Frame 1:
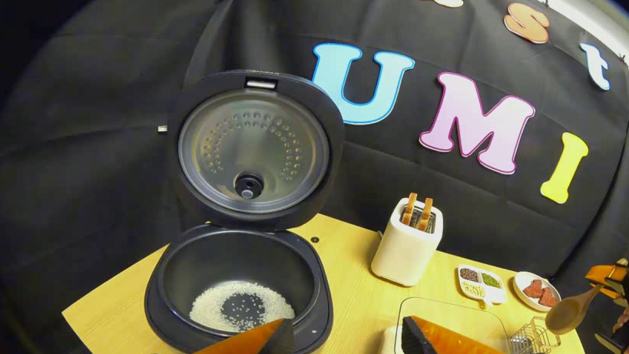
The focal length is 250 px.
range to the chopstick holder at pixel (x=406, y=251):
467 mm
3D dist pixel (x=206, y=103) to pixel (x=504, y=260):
979 mm
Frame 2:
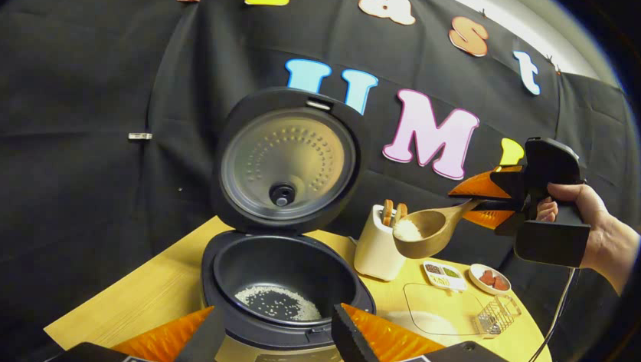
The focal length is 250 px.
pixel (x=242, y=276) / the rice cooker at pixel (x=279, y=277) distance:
73 mm
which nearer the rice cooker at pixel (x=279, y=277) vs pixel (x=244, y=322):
pixel (x=244, y=322)
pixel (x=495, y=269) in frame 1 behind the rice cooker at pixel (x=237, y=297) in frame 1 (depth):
236 mm
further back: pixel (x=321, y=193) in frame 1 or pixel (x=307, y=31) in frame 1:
pixel (x=307, y=31) in frame 1
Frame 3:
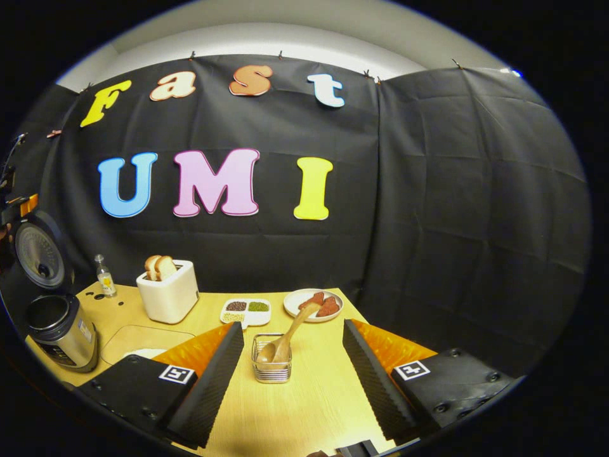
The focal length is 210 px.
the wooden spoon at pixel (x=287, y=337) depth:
355 mm
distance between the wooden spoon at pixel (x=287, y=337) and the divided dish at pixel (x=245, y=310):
298 mm
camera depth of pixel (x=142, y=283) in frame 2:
331 mm
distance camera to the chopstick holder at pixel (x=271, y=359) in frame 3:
318 mm
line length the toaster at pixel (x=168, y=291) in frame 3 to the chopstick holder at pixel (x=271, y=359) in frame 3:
358 mm
